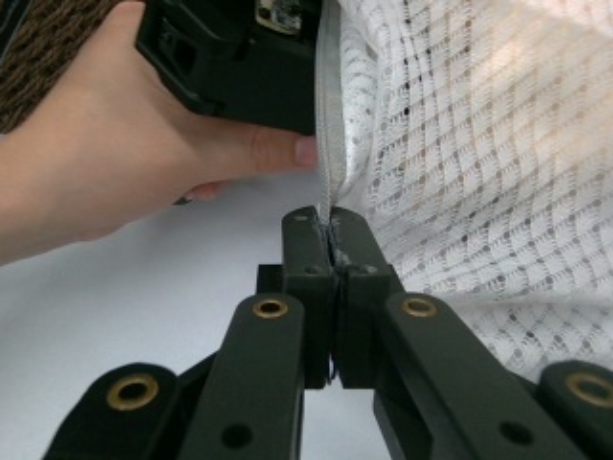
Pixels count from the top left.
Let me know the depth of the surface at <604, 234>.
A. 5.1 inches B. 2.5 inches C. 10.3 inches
A
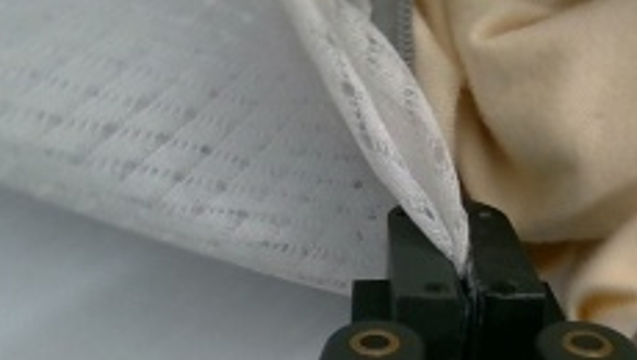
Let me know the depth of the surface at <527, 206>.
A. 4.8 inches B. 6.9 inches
A
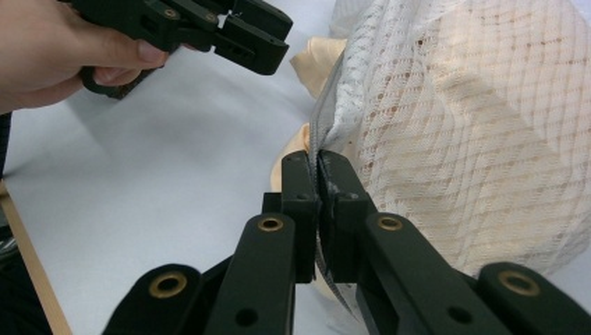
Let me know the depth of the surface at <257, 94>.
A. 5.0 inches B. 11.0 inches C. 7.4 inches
B
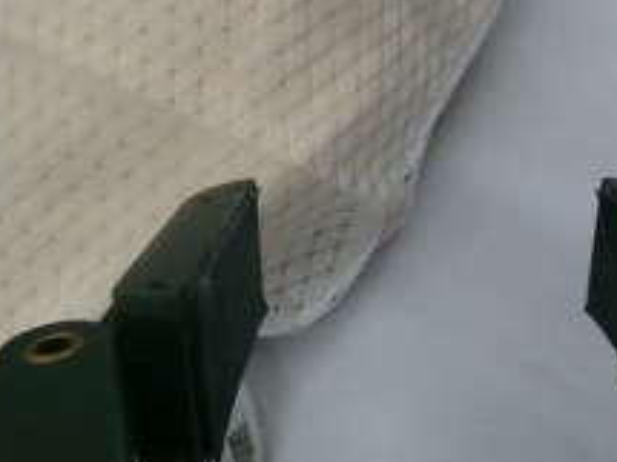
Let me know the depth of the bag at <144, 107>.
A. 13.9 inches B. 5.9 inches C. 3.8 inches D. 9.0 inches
B
